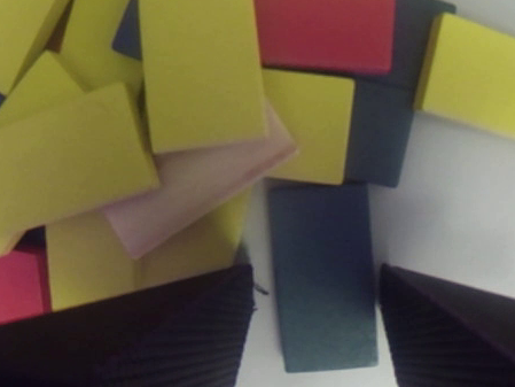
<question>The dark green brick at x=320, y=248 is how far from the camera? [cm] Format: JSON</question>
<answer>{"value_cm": 11.1}</answer>
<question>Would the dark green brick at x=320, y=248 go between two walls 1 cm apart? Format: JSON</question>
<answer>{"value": false}</answer>
